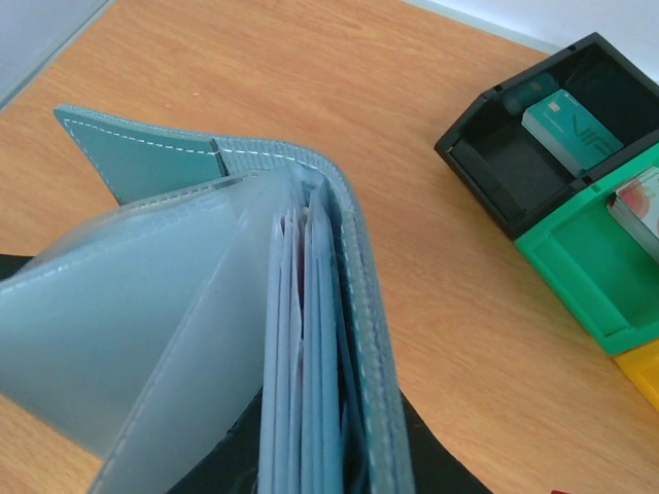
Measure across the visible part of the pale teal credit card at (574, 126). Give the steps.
Real size ≈ 6.1 cm
Edge pixels: (550, 153), (589, 112)
Size in the image = √((589 − 550)² + (153 − 112)²) = 57 px
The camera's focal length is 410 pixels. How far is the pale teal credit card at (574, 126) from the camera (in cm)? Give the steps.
Distance = focal length × real size ÷ size in the image = 410 × 6.1 ÷ 57 = 43.9 cm
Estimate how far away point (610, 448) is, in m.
0.327
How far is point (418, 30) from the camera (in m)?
0.498
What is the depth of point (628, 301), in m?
0.366
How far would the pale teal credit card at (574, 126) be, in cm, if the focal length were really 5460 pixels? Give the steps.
Distance = focal length × real size ÷ size in the image = 5460 × 6.1 ÷ 57 = 584.3 cm
